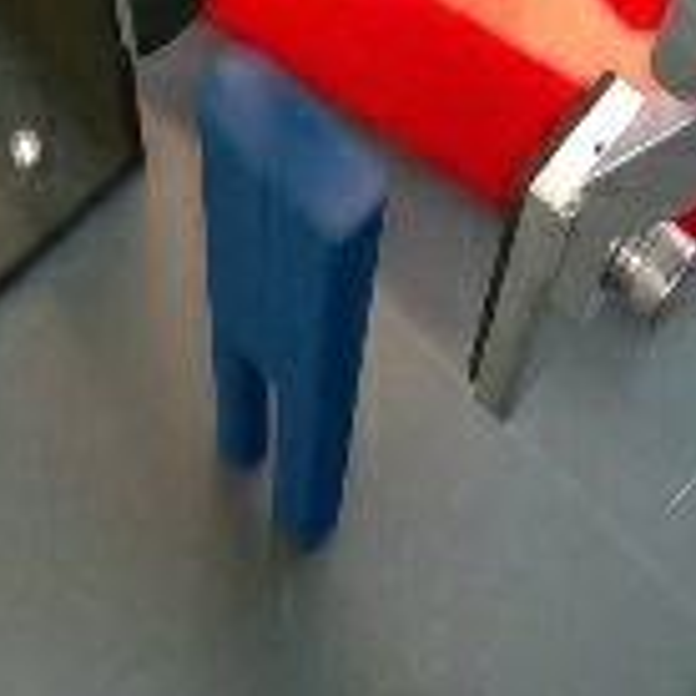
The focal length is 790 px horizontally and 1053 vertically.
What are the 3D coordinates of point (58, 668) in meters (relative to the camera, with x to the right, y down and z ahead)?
(-0.074, 0.061, 0.196)

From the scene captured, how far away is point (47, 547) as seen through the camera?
0.21 meters

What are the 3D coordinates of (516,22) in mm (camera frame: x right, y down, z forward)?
(50, -73, 237)

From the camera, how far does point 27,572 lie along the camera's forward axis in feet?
0.67

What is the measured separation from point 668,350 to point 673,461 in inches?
1.17

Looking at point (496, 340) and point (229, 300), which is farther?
point (229, 300)

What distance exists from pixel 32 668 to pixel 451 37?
0.18m

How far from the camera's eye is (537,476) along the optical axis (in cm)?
23.1

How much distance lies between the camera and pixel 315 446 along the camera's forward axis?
17.8cm

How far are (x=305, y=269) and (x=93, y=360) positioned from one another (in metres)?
0.12

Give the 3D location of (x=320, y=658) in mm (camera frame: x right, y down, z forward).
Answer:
(-7, 60, 204)

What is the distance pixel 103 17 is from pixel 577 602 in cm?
18.3

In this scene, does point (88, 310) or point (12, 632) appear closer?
point (12, 632)

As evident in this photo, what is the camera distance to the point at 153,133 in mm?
275

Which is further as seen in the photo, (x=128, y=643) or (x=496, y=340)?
(x=128, y=643)

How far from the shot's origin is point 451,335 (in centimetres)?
24.9

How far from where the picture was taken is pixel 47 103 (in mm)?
267

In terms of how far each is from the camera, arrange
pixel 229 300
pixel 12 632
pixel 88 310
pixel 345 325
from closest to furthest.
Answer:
pixel 345 325
pixel 229 300
pixel 12 632
pixel 88 310

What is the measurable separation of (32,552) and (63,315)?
0.06m

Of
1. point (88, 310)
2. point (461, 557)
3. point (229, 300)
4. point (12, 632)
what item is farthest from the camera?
point (88, 310)

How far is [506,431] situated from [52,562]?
0.13 meters

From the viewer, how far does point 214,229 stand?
6.34 inches

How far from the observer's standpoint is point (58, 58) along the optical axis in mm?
261
